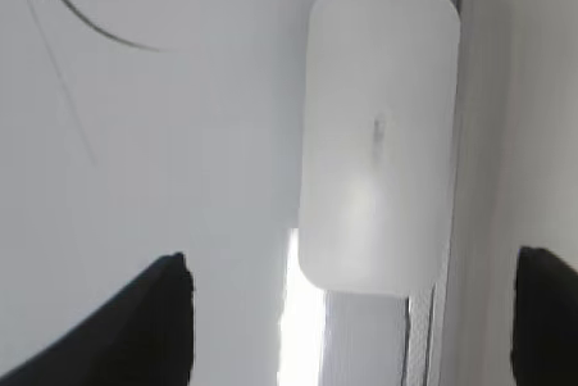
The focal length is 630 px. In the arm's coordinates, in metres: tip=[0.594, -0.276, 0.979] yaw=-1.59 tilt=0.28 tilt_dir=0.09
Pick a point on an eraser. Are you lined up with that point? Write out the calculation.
Eraser: pixel (379, 137)
Going straight down, the gripper lands at: (354, 171)
Offset right in the picture ≈ 0.011 m
Offset up in the picture ≈ 0.015 m
Picture right, in the arm's axes = (cos(yaw), sin(yaw)) = (cos(-1.59), sin(-1.59)) = (-0.019, -1.000)
Picture up, in the arm's axes = (-sin(yaw), cos(yaw)) = (1.000, -0.019)
Move = offset right · picture right + offset up · picture up = 0.011 · (-0.019, -1.000) + 0.015 · (1.000, -0.019) = (0.015, -0.011) m
New position = tip + move = (0.594, -0.276) + (0.015, -0.011) = (0.609, -0.287) m
Distance to move = √(0.015² + (-0.011)²) = 0.019 m
Lined up (within 0.02 m)? 0.019 < 0.02, so yes
